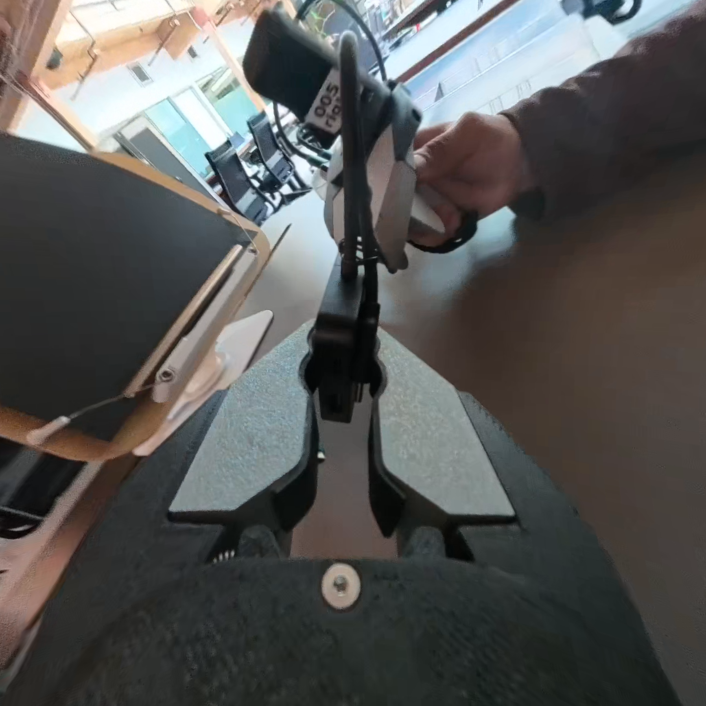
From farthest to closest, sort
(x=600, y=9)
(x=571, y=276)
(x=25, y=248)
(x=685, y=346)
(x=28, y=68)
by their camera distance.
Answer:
(x=28, y=68) > (x=600, y=9) > (x=25, y=248) > (x=571, y=276) > (x=685, y=346)

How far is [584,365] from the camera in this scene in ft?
0.619

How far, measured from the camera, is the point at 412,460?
0.074m

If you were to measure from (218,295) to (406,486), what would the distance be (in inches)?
12.54

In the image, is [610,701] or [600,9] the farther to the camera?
[600,9]

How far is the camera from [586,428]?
168 mm

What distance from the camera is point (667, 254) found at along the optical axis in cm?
20.5

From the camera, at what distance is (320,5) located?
14.234ft

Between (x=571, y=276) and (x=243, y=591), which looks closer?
(x=243, y=591)

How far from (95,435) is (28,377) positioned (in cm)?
6.6

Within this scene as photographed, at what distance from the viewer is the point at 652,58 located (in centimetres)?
22.5

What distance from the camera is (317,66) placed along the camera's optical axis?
218 millimetres

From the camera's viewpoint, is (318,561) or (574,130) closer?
(318,561)

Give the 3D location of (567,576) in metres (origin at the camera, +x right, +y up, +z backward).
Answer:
(0.036, -0.037, -0.055)

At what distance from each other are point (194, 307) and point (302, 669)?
0.329m

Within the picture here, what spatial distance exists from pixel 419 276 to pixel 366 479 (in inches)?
8.13

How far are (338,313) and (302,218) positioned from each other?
27.00 inches

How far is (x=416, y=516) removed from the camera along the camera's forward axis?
0.219 feet

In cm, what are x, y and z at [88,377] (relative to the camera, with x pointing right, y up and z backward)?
(-20.9, -1.9, -25.3)

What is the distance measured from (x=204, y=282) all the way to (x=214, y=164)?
260.6 cm

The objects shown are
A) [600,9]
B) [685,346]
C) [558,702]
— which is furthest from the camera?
[600,9]

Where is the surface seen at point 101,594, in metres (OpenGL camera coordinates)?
(-0.040, -0.038, -0.051)

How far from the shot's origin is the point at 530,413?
0.614 ft
